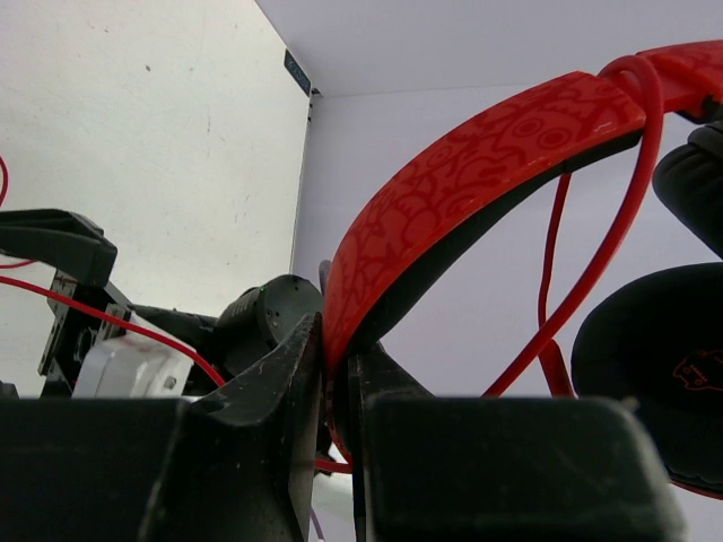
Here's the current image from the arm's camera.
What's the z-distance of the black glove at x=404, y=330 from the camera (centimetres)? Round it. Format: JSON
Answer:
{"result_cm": null}
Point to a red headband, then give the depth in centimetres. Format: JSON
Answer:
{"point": [476, 158], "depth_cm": 9}
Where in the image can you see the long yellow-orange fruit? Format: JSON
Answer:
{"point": null}
